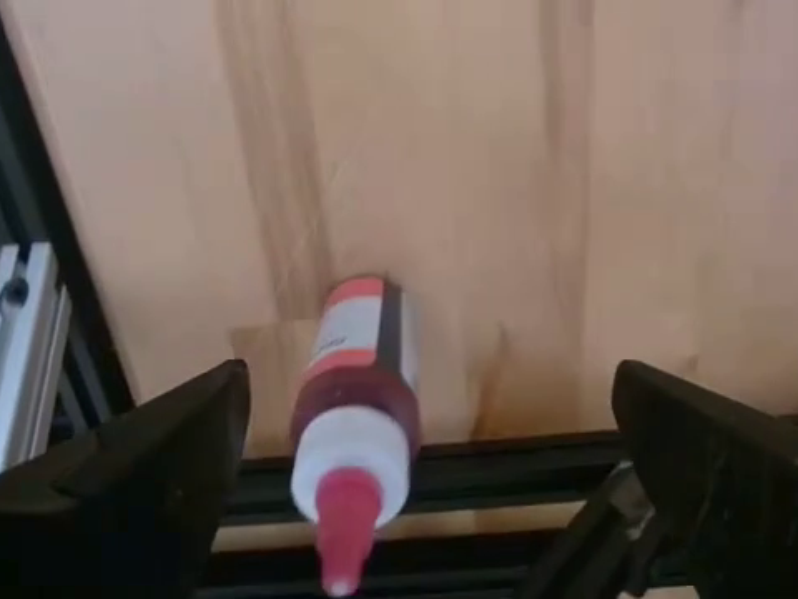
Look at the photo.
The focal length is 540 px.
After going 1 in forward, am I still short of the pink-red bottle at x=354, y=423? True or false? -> false
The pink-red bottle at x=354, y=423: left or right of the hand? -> Left, no doubt.
